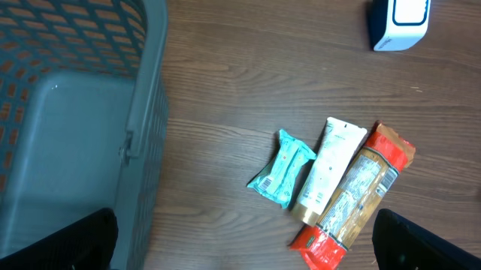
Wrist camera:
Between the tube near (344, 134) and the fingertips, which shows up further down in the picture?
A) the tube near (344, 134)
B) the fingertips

B

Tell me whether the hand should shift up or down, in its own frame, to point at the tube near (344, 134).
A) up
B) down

B

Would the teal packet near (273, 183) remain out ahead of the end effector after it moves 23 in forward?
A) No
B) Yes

A

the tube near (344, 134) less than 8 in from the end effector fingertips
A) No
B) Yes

A

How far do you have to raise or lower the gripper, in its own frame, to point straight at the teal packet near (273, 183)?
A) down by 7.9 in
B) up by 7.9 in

A

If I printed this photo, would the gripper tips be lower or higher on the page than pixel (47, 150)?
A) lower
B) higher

A

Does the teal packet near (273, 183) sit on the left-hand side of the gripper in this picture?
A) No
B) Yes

A

